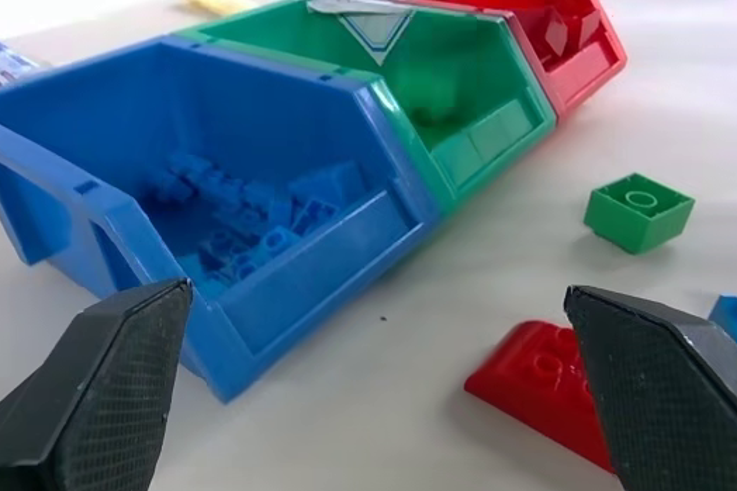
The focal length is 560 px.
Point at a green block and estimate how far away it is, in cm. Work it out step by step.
Position in the image: (633, 211)
Endpoints: (592, 193), (680, 234)
Apparent size = sqrt((680 - 592)^2 + (234 - 193)^2) = 97 px
Actual size: about 4.4 cm
Distance = focal length * actual size / apparent size = 560 * 4.4 / 97 = 25.4 cm
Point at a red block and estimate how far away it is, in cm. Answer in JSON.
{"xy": [530, 377], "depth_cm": 17.8}
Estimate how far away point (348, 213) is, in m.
0.21
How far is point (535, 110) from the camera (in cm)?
29.3
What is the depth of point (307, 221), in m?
0.23
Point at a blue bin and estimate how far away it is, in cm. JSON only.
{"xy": [165, 158], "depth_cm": 28.9}
